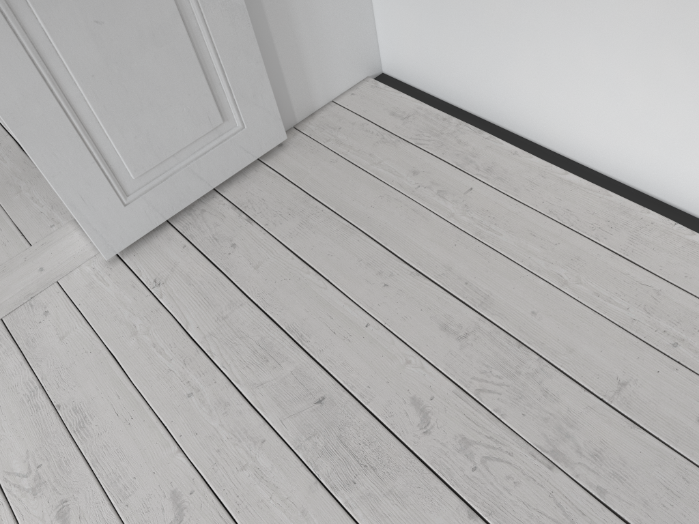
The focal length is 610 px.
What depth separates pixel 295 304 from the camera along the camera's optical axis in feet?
5.01

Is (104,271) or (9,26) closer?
(9,26)

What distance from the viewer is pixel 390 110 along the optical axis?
6.50ft

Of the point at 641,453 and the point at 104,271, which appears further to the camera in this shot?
the point at 104,271

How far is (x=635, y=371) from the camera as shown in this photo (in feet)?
4.12

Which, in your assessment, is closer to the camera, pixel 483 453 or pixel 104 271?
pixel 483 453

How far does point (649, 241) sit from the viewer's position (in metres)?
1.46

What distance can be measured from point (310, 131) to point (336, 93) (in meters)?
0.19

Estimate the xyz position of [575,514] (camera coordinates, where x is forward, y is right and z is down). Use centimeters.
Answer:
(110, 41, 46)

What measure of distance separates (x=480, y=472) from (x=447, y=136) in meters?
1.04

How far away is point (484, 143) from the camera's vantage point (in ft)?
5.89

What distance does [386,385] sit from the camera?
1.34m

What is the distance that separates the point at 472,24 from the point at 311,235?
75 centimetres

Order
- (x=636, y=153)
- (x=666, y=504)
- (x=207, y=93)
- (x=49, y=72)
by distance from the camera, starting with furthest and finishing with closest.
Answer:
1. (x=207, y=93)
2. (x=636, y=153)
3. (x=49, y=72)
4. (x=666, y=504)

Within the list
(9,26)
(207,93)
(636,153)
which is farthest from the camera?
(207,93)

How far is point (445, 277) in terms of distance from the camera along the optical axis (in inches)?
59.1

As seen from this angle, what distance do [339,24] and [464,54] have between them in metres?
0.42

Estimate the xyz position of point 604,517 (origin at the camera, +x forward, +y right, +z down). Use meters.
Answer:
(1.09, 0.46, 0.46)

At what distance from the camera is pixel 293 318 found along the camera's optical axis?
4.93 ft

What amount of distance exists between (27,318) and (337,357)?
0.89 metres

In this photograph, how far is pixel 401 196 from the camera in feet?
5.62

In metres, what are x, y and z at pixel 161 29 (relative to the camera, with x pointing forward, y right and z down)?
(1.48, -0.46, -0.56)

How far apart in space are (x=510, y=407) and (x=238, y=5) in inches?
47.5
